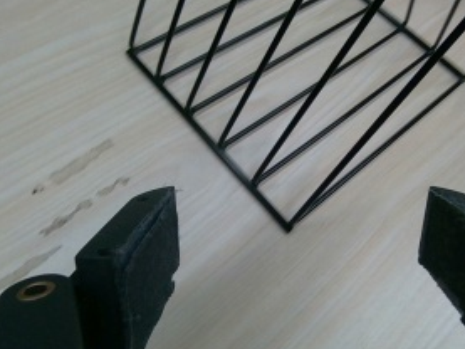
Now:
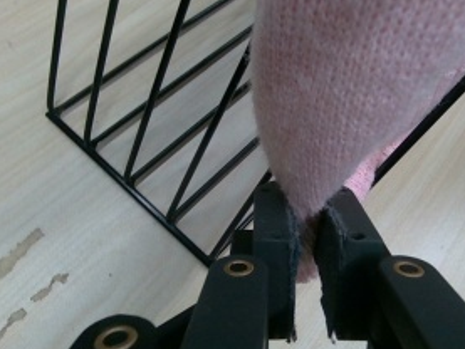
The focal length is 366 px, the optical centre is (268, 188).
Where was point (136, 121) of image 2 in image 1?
[198, 67]
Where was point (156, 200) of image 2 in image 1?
[210, 131]
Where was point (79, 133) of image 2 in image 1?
[152, 69]
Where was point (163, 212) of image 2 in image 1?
[215, 141]
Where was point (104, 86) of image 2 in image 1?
[177, 36]
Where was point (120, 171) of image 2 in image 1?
[181, 104]
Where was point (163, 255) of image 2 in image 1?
[211, 176]
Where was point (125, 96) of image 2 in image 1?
[192, 46]
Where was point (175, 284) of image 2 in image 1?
[218, 201]
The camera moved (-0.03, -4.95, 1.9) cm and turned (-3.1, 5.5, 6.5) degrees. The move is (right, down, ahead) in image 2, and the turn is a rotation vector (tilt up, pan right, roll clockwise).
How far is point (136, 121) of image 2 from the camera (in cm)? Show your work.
Same point in image 1: (198, 67)
Lens distortion: small
Without the rotation = (198, 67) rotated by (3.1, -5.5, -6.5) degrees = (144, 52)
Parallax in y = 52 - 121 = -69 px
Pixels from centre = 52 - 188 = -136 px
Depth = (focal length * move down - pixels from centre * move ahead) / parallax = (366 * (-4.95) - (-136) * 1.9) / (-69) = (-1811.7 - (-258.4)) / (-69) = -1553.3 / (-69) = 22.5 cm
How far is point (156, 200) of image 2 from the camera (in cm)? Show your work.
Same point in image 1: (210, 131)
Lens distortion: small
Without the rotation = (210, 131) rotated by (3.1, -5.5, -6.5) degrees = (165, 118)
Parallax in y = 118 - 200 = -82 px
Pixels from centre = 118 - 188 = -70 px
Depth = (focal length * move down - pixels from centre * move ahead) / parallax = (366 * (-4.95) - (-70) * 1.9) / (-82) = (-1811.7 - (-133)) / (-82) = -1678.7 / (-82) = 20.5 cm
